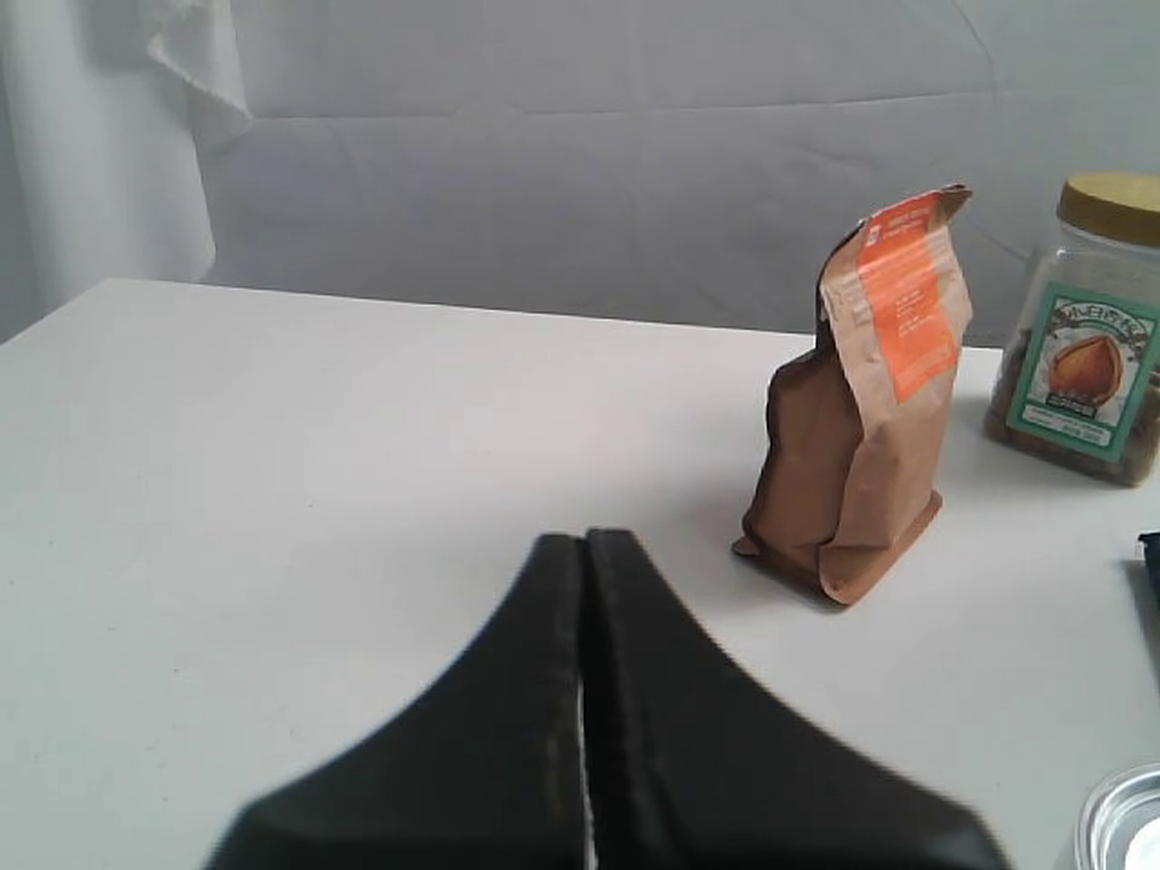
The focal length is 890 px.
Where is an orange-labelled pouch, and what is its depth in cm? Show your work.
Pixel: (861, 408)
Edges: (822, 592), (910, 198)
Apparent span = sqrt((910 - 822)**2 + (592 - 198)**2) = 404 px
Actual span ~ 17.6 cm
Depth = focal length * actual span / apparent span = 890 * 17.6 / 404 = 38.8 cm
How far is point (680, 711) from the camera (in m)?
0.07
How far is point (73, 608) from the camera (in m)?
0.39
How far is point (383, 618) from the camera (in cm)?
39.1
